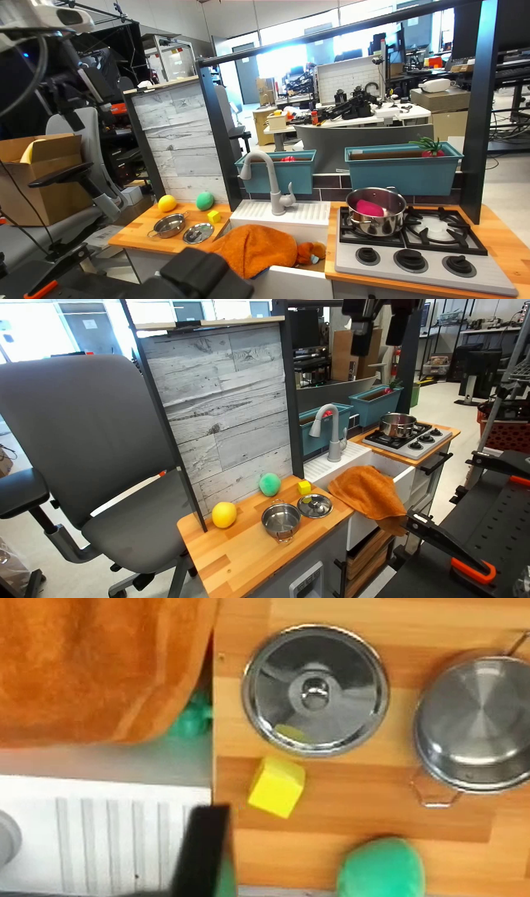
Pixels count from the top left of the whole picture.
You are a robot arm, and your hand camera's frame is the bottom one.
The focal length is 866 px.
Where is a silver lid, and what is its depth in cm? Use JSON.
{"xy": [315, 692], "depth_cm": 57.9}
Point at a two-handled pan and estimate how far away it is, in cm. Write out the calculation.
Position in the image: (491, 725)
Endpoints: (465, 660), (520, 784)
Size in the image = √((520 - 465)² + (784 - 660)²) = 136 px
Actual size ≈ 9.1 cm
Distance from the camera = focal length · actual size / size in the image = 866 · 9.1 / 136 = 57.9 cm
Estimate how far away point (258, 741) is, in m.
0.60
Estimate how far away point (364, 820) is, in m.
0.63
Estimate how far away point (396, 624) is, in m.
0.56
